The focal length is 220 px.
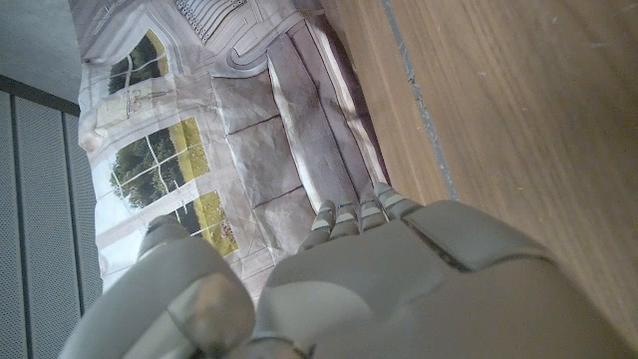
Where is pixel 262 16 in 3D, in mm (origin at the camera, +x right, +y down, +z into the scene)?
(-134, -403, 582)

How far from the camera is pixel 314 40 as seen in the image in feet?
1.881

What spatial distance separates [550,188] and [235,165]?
1.750ft

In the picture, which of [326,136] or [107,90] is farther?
[107,90]

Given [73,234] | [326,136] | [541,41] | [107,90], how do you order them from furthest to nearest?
[73,234] → [107,90] → [326,136] → [541,41]

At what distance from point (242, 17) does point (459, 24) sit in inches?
23.32

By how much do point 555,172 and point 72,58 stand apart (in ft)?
5.400

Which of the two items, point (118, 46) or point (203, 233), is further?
point (118, 46)

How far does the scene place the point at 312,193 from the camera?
0.568 m

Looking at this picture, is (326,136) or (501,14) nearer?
(501,14)

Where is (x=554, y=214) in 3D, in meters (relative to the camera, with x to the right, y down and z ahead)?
(0.150, 0.017, 0.139)

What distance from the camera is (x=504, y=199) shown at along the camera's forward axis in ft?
0.581

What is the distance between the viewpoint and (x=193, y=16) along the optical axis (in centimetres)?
62.5

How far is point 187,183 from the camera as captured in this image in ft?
1.770

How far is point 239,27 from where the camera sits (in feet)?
1.974

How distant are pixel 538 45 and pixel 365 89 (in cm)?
42.0

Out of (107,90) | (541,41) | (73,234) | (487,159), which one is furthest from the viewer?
(73,234)

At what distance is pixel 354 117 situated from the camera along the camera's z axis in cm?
56.9

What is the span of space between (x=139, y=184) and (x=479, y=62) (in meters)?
0.698

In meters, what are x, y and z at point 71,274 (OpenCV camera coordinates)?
(-1.148, 0.391, 1.056)

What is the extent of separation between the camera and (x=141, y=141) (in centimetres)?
56.1

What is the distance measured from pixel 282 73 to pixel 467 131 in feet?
1.724

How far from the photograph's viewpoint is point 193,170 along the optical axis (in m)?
0.540
